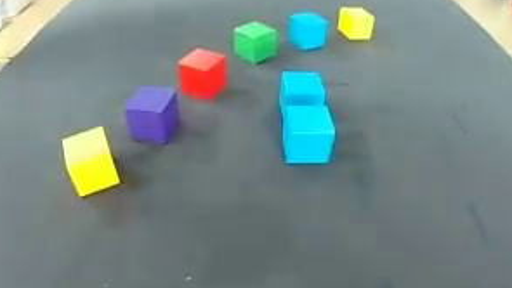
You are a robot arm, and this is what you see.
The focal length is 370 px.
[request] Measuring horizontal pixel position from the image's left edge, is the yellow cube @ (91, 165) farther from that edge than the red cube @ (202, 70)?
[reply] no
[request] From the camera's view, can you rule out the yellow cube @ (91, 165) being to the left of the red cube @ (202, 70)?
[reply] no
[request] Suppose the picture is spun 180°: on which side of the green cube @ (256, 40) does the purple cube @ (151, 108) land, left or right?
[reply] right
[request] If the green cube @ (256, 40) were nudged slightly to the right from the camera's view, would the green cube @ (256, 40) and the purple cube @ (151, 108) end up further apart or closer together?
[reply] further apart
